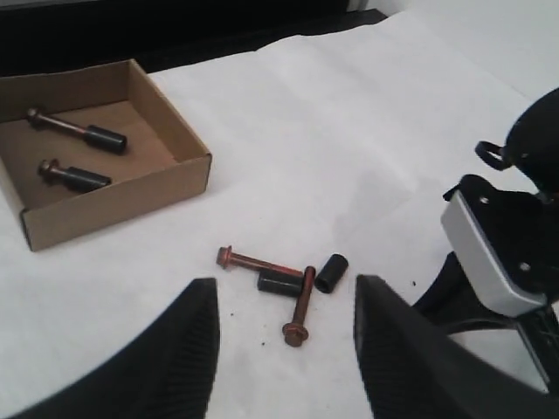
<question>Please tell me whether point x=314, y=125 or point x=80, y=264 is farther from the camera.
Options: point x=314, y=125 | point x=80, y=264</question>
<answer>point x=314, y=125</answer>
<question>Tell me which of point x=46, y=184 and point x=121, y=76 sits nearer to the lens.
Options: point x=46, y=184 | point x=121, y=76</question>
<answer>point x=46, y=184</answer>
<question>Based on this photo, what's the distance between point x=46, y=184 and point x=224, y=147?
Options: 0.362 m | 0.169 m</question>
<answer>0.169 m</answer>
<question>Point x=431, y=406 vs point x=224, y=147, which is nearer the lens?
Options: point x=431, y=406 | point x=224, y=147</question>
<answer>point x=431, y=406</answer>
